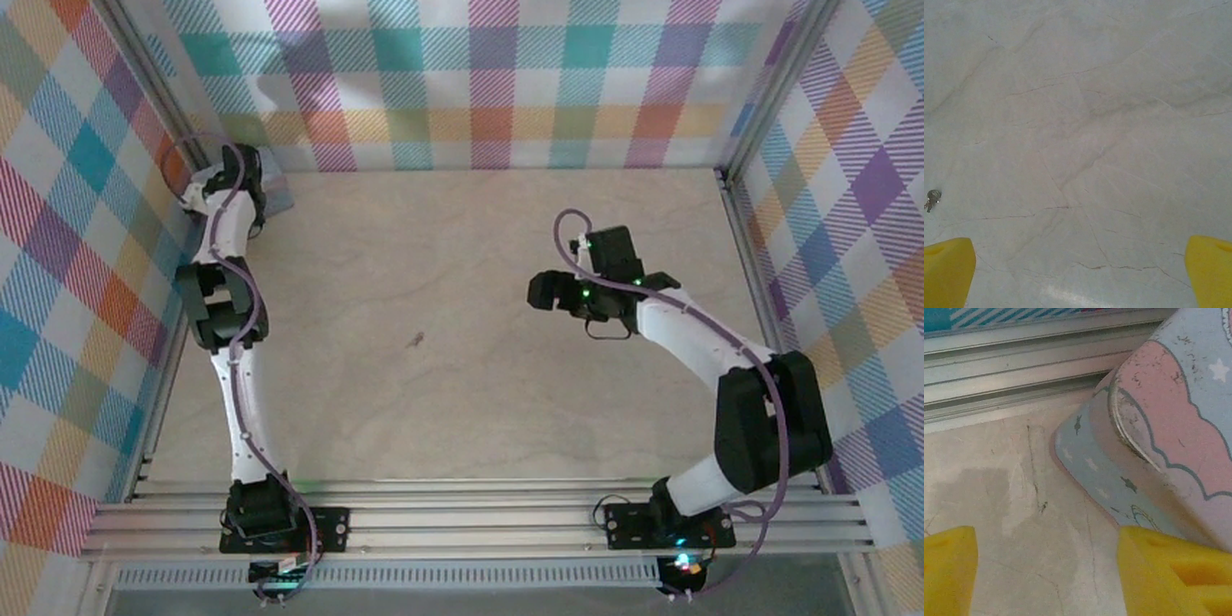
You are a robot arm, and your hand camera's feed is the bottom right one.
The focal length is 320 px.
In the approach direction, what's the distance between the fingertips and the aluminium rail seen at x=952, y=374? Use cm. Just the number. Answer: 9.4
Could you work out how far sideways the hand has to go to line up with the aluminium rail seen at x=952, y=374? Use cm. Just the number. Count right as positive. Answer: -4.9
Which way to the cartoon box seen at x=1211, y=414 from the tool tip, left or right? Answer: right
